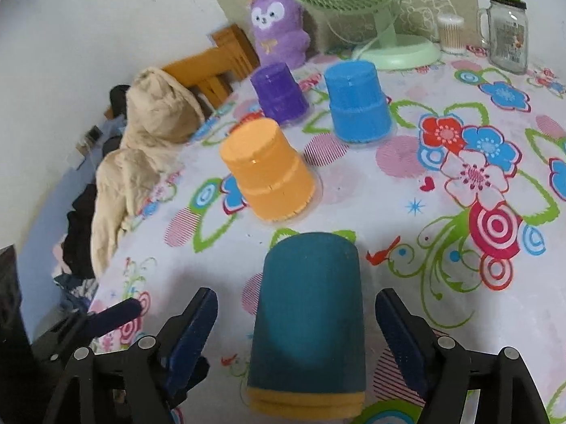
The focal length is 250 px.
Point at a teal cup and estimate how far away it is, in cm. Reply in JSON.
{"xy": [310, 322], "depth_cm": 11.5}
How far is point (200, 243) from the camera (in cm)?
26.0
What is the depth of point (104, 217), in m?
0.44
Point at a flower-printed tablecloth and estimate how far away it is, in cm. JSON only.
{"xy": [480, 176], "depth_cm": 17.7}
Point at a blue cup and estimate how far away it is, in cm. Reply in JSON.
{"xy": [356, 101], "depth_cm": 21.0}
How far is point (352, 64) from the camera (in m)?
0.21
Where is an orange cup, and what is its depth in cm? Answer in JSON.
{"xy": [268, 170], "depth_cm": 18.8}
